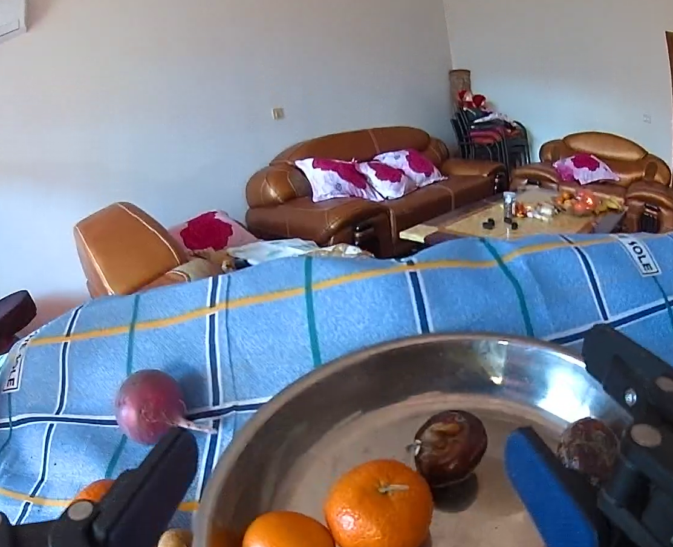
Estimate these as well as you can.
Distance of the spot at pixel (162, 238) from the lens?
Roughly 1130 mm.
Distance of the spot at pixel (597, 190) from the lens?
Roughly 2354 mm.
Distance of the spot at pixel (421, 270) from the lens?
Roughly 271 mm.
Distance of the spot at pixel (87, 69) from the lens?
Roughly 1667 mm.
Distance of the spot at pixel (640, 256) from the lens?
Roughly 265 mm.
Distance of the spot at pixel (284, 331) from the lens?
Roughly 263 mm.
